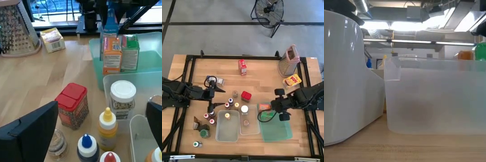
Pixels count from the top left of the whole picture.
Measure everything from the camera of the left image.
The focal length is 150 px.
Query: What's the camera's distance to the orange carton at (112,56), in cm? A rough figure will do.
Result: 33 cm.
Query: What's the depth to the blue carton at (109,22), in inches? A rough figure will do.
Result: It's roughly 14 in from the lens.
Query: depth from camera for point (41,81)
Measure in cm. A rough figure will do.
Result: The camera is 46 cm from point (41,81).
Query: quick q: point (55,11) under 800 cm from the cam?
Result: Yep
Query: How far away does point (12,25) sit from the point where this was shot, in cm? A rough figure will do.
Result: Maybe 51 cm.
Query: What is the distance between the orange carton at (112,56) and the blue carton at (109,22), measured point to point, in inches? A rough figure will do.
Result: It's about 4 in.
